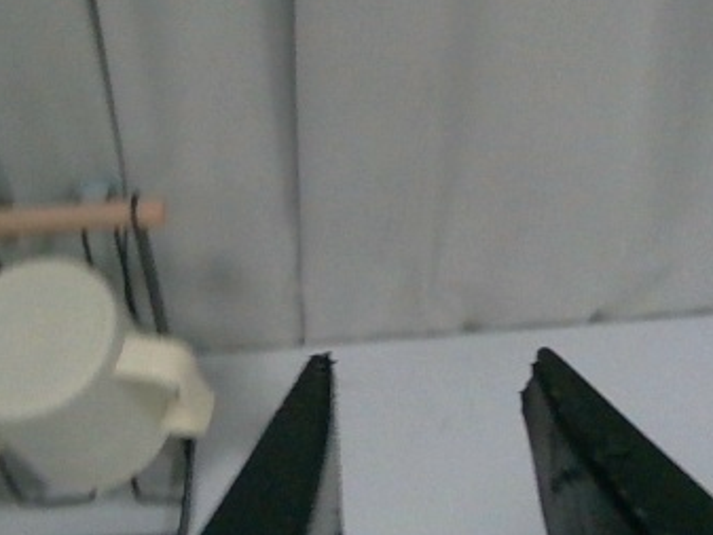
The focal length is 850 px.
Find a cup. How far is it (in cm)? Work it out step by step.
Position in the image: (51, 364)
Endpoints: (13, 449), (127, 319)
Size in pixels = sqrt((127 - 13)^2 + (449 - 319)^2) = 173 px
Physical size ≈ 7.4 cm
Distance = focal length * physical size / size in pixels = 850 * 7.4 / 173 = 36.4 cm
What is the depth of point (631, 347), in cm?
57.1
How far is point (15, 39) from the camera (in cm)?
40.9
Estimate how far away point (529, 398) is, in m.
0.098
